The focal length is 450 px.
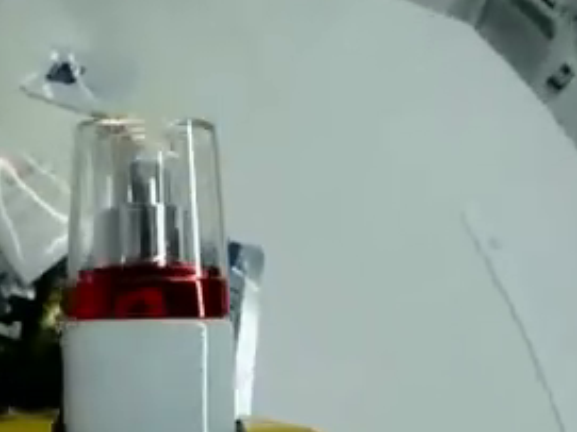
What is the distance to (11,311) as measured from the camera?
16.4 cm

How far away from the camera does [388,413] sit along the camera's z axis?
0.750 ft

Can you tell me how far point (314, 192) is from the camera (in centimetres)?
30.5

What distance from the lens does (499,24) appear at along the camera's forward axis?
1.615m

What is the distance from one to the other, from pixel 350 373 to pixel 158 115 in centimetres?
19.9

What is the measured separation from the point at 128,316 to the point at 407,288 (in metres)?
0.234

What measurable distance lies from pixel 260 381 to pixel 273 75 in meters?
0.262

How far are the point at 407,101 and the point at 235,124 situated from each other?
238 mm

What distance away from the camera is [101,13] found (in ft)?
1.100

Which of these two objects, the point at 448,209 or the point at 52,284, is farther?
the point at 448,209

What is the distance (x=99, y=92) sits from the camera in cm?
27.3

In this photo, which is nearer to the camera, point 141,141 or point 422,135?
point 141,141

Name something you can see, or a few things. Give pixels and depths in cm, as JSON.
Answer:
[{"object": "white table", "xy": [439, 262], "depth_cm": 32.5}, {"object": "pump bottle", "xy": [147, 347], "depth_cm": 8.8}]

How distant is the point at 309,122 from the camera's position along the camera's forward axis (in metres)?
0.355

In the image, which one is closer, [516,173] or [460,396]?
[460,396]

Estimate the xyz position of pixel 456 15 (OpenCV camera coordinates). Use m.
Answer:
(0.988, -1.053, 2.191)

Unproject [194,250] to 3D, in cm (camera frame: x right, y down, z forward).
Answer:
(-2.1, 0.8, 10.1)

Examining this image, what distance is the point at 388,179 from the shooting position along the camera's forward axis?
356 mm
